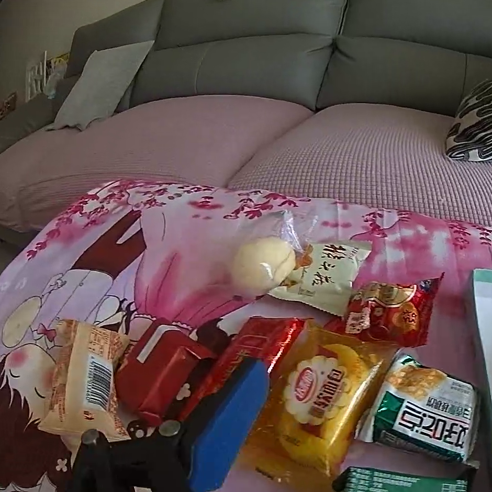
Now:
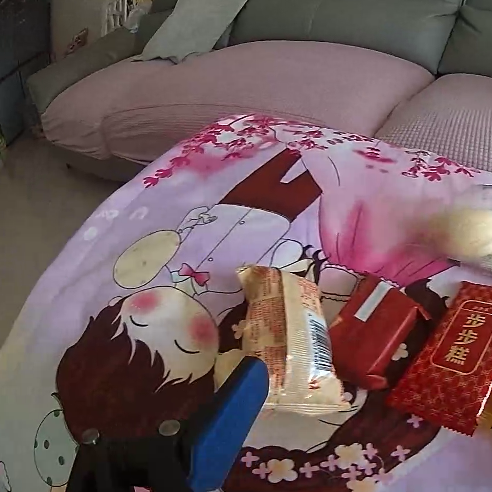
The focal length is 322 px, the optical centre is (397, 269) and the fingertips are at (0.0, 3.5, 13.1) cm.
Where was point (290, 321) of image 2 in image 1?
[72, 363]
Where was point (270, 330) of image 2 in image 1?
[63, 371]
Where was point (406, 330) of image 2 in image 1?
[181, 370]
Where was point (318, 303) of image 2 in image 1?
[106, 348]
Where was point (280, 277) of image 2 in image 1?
[76, 327]
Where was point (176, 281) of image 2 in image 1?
[36, 339]
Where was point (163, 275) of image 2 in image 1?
[28, 334]
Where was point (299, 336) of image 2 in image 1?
[76, 375]
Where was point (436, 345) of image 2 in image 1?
[208, 383]
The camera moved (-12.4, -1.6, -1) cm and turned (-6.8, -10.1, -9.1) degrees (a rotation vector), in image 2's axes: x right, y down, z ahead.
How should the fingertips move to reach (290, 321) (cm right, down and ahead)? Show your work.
Match in image 1: (72, 363)
Lens distortion: too large to triangulate
Estimated depth: about 15.9 cm
Right of the camera: about -5.5 cm
Down from the camera: about 2.7 cm
Offset = (right, down, depth) - fingertips = (-5.5, 2.7, 15.9) - (0.0, 3.5, 13.1) = (-5.5, -0.8, 2.8) cm
Between the fingers? no
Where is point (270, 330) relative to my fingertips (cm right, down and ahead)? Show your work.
Match in image 1: (63, 371)
Lens distortion: too large to triangulate
Estimated depth: about 15.9 cm
Right of the camera: about -6.7 cm
Down from the camera: about 3.2 cm
Offset = (right, down, depth) - fingertips = (-6.7, 3.2, 15.9) - (0.0, 3.5, 13.1) = (-6.7, -0.3, 2.8) cm
Between the fingers? no
